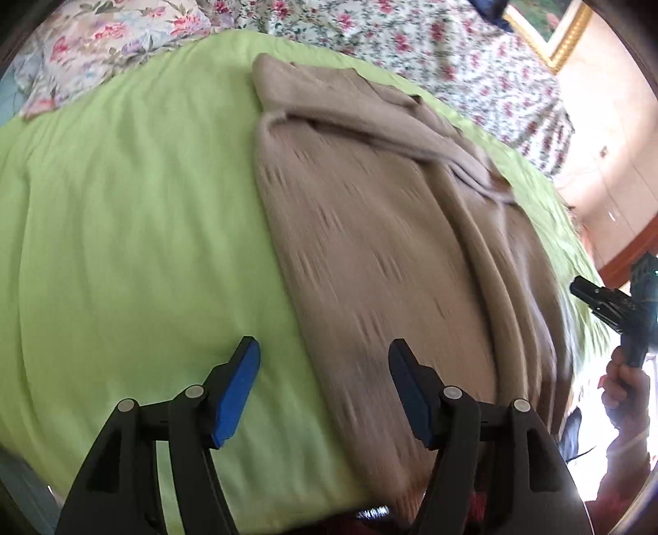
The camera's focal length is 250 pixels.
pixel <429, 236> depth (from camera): 7.7 inches
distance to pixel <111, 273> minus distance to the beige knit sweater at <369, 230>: -2.9 inches
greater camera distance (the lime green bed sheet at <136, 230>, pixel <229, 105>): pixel <229, 105>
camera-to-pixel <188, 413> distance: 2.4 inches
